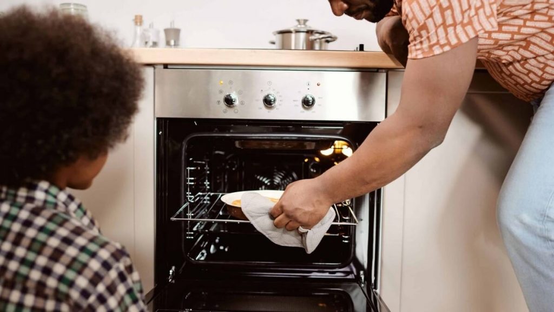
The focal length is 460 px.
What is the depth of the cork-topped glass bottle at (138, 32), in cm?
167.2
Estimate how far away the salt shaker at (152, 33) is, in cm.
169.1
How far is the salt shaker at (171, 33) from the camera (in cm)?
165.2
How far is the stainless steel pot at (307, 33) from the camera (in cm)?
151.4
